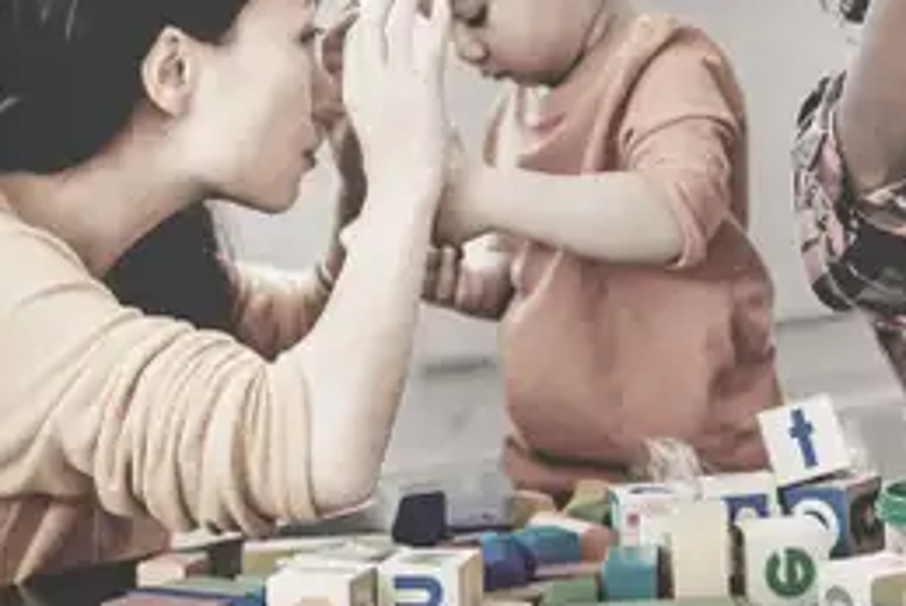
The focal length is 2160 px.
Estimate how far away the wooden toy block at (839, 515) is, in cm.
112.8
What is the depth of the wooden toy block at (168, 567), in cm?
109.1
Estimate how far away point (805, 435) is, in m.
1.173
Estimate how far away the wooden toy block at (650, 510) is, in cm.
114.4
